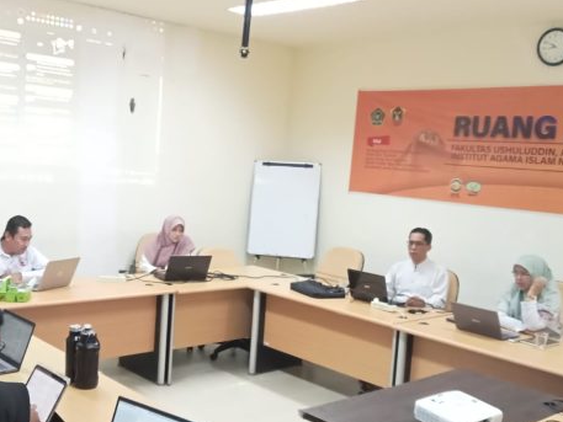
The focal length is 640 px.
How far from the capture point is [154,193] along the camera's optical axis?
6014mm

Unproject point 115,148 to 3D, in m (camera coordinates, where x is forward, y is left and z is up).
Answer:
(5.71, 1.50, 0.57)

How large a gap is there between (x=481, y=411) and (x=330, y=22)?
3.94 m

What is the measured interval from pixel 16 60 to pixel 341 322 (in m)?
3.25

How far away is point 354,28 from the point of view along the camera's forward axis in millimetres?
5776

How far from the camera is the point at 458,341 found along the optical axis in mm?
3755

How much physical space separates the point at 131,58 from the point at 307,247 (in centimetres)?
255

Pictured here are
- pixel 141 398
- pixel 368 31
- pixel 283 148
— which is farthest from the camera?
pixel 283 148

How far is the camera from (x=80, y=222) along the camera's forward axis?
5532mm

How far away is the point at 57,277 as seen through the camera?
4.15 metres

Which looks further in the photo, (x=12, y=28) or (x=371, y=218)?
(x=371, y=218)

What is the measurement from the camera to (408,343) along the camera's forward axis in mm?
4061

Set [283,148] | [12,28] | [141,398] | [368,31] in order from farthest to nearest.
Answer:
[283,148]
[368,31]
[12,28]
[141,398]

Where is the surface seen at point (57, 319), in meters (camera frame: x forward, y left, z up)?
(3.95, 1.41, -0.68)

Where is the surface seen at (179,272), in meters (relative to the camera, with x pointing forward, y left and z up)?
(4.73, 0.76, -0.46)

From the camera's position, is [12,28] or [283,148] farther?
[283,148]

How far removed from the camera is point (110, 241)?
18.8ft

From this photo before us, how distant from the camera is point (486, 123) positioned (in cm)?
544

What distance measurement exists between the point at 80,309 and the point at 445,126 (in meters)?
3.44

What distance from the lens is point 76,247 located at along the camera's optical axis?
5517 millimetres

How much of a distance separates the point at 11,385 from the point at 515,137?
15.5 feet

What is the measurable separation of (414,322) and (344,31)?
2.96 m
